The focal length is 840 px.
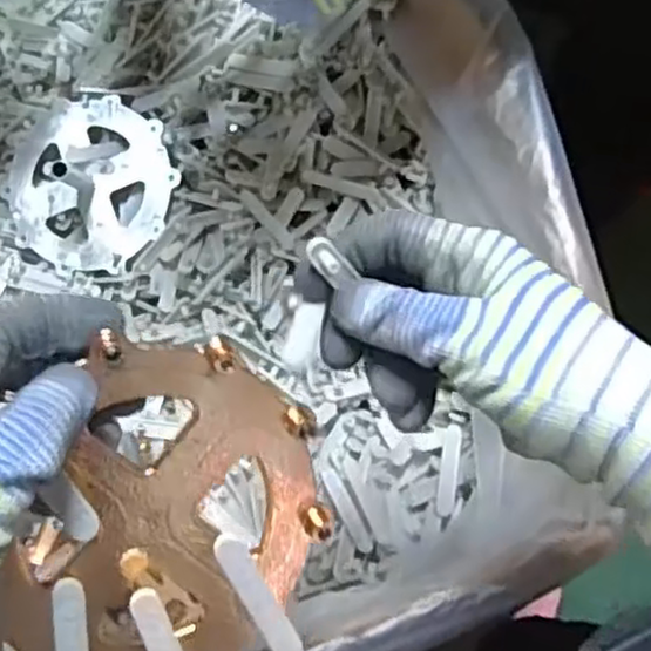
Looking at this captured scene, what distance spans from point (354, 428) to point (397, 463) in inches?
1.69

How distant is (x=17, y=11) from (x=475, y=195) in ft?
1.297

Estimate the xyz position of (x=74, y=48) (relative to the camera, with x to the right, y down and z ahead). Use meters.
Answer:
(-0.196, -0.217, 0.610)

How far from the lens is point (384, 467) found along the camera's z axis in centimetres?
57.8

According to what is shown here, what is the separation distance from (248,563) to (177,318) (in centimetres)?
31.2

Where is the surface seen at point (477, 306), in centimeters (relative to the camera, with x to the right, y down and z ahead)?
(5.3, -0.9, 31.5)

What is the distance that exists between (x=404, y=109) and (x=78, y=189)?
24.6 cm

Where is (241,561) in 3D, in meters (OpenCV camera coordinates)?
(-0.032, 0.082, 0.310)

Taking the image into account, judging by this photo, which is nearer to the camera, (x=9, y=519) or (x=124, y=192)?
(x=9, y=519)

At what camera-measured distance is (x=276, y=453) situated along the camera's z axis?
320 mm

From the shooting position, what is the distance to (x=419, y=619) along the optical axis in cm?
39.9

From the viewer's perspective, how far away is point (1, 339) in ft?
0.870

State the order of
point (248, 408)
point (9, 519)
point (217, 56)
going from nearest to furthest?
point (9, 519)
point (248, 408)
point (217, 56)

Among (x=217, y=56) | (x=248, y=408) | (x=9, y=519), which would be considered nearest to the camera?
(x=9, y=519)

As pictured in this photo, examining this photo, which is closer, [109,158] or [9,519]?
[9,519]

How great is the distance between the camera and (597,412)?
301mm

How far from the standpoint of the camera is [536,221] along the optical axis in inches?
19.49

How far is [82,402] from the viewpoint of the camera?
267mm

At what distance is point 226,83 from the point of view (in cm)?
59.8

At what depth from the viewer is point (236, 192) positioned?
0.597m

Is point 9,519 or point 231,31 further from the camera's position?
point 231,31

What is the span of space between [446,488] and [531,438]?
0.812 feet

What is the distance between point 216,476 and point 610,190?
47.7 cm
